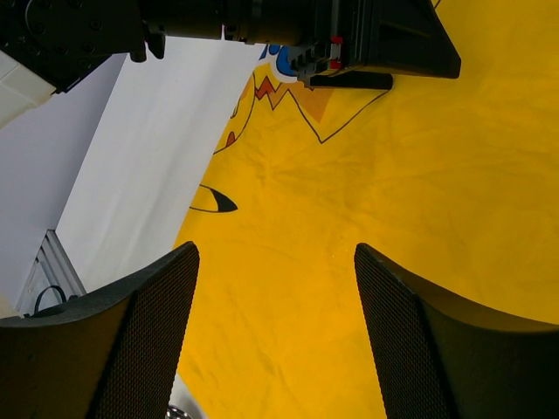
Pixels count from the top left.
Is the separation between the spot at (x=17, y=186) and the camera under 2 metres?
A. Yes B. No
A
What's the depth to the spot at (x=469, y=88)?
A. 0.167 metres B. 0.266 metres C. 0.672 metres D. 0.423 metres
B
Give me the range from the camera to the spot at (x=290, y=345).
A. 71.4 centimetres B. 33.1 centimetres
B
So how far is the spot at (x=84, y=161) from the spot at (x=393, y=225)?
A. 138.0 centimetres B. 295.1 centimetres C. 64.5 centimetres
C
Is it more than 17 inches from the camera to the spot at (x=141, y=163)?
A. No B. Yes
B
